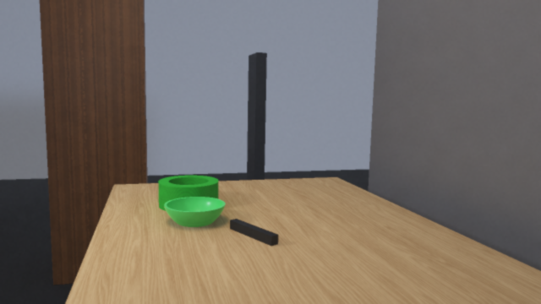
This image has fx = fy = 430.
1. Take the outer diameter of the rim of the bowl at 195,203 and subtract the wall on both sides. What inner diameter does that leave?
approximately 9.3 cm
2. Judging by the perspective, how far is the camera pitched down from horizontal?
approximately 8 deg
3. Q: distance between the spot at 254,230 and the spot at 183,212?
approximately 11.9 cm
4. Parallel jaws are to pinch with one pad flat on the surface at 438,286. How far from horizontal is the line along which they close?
approximately 90 deg
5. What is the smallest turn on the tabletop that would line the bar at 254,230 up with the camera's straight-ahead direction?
approximately 42 deg
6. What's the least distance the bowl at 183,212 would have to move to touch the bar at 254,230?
approximately 2.4 cm
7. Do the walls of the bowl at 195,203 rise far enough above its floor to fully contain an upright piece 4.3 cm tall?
no
